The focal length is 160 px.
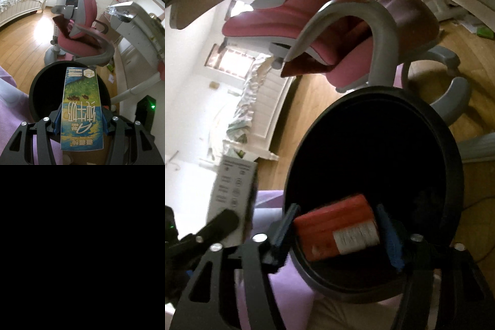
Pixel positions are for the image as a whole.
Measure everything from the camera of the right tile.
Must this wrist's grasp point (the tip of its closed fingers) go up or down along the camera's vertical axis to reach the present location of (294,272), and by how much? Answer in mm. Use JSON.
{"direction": "down", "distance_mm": 114}

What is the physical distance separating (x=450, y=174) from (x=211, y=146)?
389.5 cm

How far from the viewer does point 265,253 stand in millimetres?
65

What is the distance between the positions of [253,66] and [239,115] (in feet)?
2.857

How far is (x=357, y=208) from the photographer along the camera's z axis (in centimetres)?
8.6

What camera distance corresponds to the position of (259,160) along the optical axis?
2.474m

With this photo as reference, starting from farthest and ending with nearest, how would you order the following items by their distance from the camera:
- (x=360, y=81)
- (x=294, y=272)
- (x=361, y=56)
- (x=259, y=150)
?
1. (x=259, y=150)
2. (x=360, y=81)
3. (x=361, y=56)
4. (x=294, y=272)

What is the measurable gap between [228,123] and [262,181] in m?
0.933

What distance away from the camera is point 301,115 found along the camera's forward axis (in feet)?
5.415

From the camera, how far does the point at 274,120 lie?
70.57 inches

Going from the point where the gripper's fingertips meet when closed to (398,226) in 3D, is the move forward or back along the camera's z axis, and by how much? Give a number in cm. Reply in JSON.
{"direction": "back", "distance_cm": 5.0}

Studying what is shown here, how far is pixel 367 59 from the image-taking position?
0.304m

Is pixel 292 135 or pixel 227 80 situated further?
pixel 227 80

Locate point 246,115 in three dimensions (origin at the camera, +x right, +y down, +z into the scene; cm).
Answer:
(-92.1, -54.5, 150.2)

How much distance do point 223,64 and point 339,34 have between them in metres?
4.424

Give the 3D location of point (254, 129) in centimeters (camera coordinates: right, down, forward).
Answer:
(-85.7, -40.7, 160.4)

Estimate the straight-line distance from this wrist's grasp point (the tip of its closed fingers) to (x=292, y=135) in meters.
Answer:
1.623

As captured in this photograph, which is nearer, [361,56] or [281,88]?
[361,56]

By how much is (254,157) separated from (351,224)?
2.003 meters

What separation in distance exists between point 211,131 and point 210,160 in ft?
2.173

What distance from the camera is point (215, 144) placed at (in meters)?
2.849

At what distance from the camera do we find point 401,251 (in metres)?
0.059

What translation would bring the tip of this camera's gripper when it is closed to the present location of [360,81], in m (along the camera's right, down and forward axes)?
(0.076, -0.270, 0.255)

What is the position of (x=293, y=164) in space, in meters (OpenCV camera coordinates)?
(-0.060, -0.001, 0.254)

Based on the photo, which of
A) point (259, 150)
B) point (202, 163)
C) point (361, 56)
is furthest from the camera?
point (202, 163)

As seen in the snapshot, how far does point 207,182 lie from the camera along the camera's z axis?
8.278ft
